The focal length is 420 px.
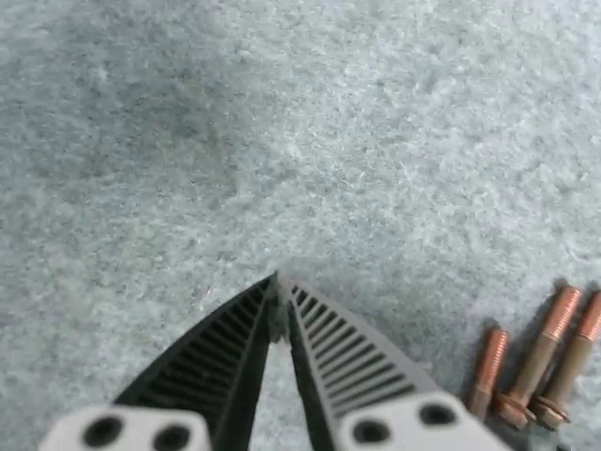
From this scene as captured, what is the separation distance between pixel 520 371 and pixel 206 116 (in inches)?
7.30

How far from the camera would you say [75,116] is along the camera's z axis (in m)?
0.179

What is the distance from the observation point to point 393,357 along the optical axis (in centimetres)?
9.5

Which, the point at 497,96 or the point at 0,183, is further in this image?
the point at 497,96

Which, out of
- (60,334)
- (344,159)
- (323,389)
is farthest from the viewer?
(344,159)

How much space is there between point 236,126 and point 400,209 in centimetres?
8.4

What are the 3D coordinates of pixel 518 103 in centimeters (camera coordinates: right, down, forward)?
(10.9, -6.2, 21.3)

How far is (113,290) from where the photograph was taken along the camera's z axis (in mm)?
175

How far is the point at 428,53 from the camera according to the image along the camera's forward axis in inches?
8.18

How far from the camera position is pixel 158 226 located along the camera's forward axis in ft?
0.592

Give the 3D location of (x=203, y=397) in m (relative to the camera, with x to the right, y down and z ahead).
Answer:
(-0.020, 0.035, 0.086)

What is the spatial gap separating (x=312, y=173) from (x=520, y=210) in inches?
4.13

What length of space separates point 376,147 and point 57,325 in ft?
0.511

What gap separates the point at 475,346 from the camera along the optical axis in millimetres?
198

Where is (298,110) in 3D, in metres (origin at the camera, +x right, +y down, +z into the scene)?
(-0.001, -0.054, 0.195)

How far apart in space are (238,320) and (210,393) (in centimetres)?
2.6

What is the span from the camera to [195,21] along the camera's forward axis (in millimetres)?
191

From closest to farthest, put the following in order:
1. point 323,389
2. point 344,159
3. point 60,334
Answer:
point 323,389 < point 60,334 < point 344,159

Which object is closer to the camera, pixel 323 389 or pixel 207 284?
pixel 323 389

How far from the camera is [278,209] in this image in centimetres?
18.9

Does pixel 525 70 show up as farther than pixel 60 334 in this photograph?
Yes

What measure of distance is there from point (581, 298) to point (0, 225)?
0.869 ft

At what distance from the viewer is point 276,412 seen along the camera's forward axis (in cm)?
18.1
